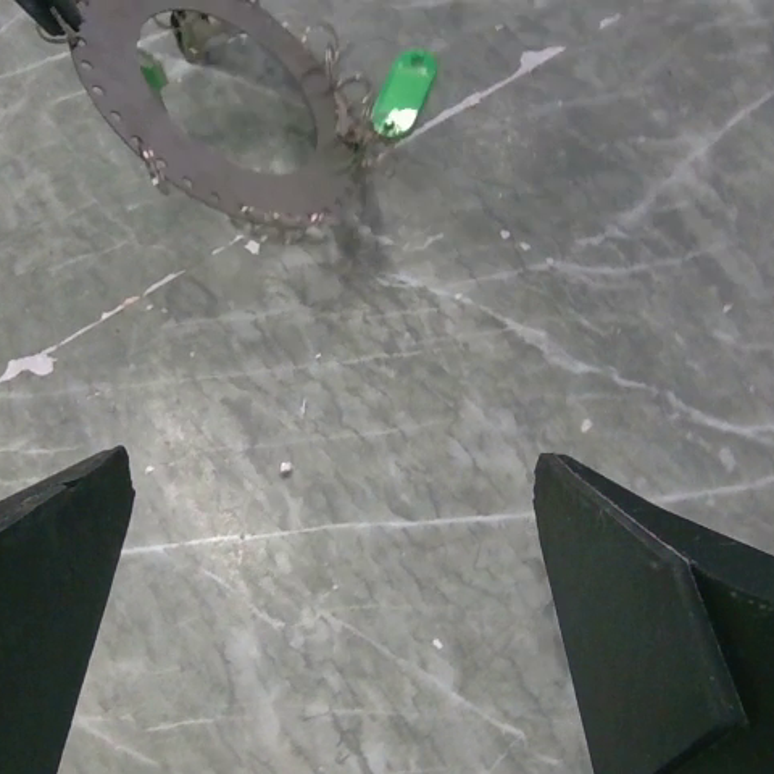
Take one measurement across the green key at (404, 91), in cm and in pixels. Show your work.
Physical size ≈ 4.9 cm
Edges: (382, 136), (425, 51)
Apparent size = √((425 - 382)² + (136 - 51)²) = 95 px
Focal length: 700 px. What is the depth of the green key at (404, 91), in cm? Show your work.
Depth = focal length · physical size / apparent size = 700 · 4.9 / 95 = 36.1 cm
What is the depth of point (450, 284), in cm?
31.7
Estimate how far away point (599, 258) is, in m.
0.30
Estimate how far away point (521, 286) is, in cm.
30.9
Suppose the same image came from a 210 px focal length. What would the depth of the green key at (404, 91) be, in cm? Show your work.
Depth = focal length · physical size / apparent size = 210 · 4.9 / 95 = 10.8 cm
